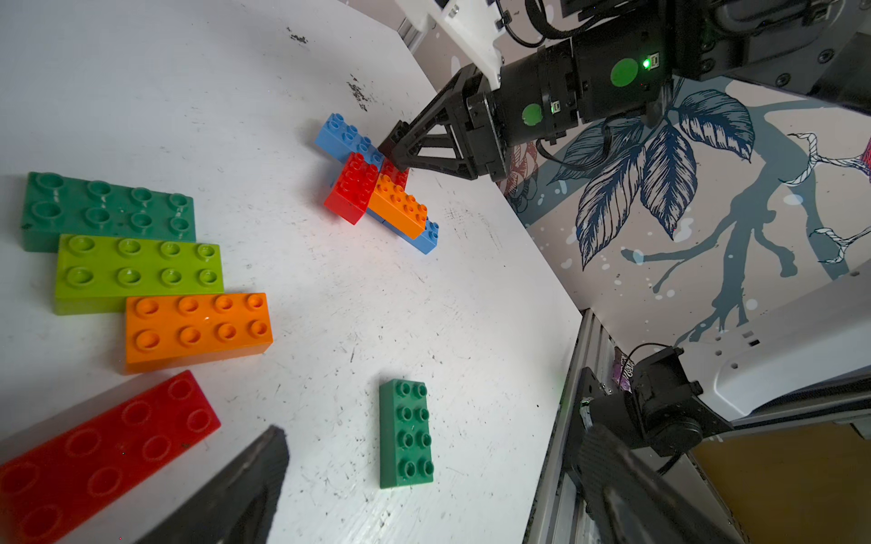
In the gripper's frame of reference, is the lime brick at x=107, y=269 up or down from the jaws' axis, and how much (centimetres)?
The up/down move of the end effector in its own frame that lines it up with the lime brick at x=107, y=269 is 2.0 centimetres up.

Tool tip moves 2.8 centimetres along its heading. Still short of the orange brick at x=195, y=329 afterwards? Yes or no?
Yes

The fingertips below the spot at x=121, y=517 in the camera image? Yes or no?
No.

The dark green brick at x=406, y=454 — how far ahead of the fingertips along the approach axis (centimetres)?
Measured along the approach axis, the fingertips are short of the dark green brick at x=406, y=454 by 7.0 centimetres.

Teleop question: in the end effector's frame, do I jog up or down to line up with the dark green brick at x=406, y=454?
To aim directly at the dark green brick at x=406, y=454, the end effector must shift, in its own frame, down.

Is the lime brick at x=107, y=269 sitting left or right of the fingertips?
Horizontally, the lime brick at x=107, y=269 is offset from the gripper to the left.

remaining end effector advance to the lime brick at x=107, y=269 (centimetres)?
Along the tool axis, the lime brick at x=107, y=269 sits beyond the tool tip by 6.9 centimetres.

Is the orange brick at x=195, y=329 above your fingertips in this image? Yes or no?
Yes.

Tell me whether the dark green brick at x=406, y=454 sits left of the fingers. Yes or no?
Yes

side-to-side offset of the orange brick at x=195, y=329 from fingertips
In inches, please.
For the fingers to line up with the orange brick at x=195, y=329, the hand should shift 4.9 inches to the left.

